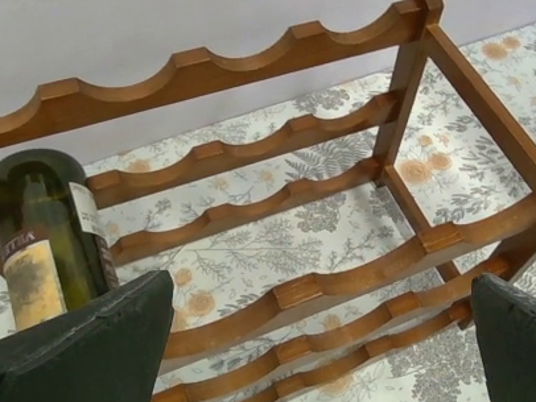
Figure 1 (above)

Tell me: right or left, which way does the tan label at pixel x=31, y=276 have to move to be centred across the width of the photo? right
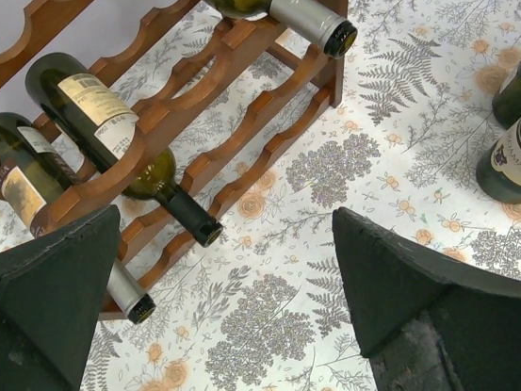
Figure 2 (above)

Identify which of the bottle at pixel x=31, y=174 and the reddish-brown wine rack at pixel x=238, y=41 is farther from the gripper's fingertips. the bottle
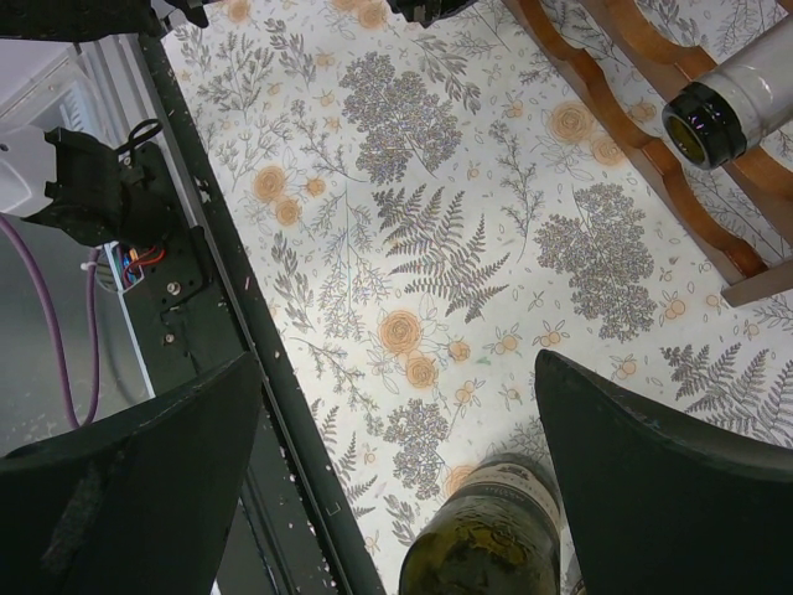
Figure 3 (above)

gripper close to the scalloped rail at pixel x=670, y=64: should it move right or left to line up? right
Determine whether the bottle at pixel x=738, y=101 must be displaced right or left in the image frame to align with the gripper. left
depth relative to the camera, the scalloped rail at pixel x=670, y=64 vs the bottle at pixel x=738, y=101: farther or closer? farther
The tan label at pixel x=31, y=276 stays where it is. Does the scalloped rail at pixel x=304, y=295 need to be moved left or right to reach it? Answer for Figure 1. left
